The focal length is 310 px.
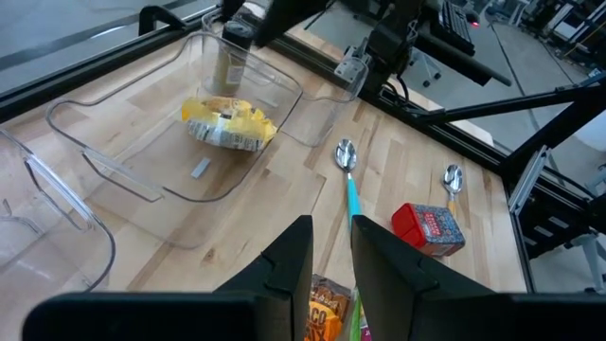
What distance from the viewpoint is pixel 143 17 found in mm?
548

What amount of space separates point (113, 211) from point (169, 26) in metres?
0.39

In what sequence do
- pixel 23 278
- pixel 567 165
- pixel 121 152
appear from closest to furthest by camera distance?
pixel 23 278 < pixel 121 152 < pixel 567 165

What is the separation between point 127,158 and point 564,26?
6525 millimetres

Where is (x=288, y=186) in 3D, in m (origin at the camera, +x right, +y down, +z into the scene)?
(-0.025, 0.018, 0.438)

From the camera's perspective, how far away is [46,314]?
35 mm

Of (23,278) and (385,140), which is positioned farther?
(385,140)

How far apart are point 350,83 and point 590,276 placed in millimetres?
2456

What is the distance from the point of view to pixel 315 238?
15.67 inches

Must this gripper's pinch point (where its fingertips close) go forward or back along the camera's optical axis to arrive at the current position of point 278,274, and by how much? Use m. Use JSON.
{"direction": "back", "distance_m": 0.045}

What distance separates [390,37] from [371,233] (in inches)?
22.57

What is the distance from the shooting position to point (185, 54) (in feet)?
1.80

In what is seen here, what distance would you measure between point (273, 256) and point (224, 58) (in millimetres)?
455

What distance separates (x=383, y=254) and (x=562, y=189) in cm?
84.6

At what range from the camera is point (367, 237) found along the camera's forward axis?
0.09m

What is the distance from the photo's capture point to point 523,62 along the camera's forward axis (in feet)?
14.92

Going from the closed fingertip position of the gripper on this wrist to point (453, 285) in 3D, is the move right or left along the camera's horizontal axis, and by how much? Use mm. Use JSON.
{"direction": "right", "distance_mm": 19}

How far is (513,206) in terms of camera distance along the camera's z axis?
616 millimetres

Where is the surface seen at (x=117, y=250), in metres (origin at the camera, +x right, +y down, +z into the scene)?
(-0.186, 0.076, 0.301)

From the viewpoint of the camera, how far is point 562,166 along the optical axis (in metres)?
2.87

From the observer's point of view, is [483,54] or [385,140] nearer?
[385,140]

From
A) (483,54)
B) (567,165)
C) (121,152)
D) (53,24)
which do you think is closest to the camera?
(121,152)

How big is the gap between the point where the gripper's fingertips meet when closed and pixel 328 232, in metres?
0.31

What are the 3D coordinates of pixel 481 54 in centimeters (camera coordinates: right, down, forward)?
(61.1, -41.3, 105.6)

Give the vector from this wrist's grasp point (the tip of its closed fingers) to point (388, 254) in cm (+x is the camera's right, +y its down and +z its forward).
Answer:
(1.0, 0.1, -3.5)

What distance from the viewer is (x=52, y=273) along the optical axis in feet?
0.89
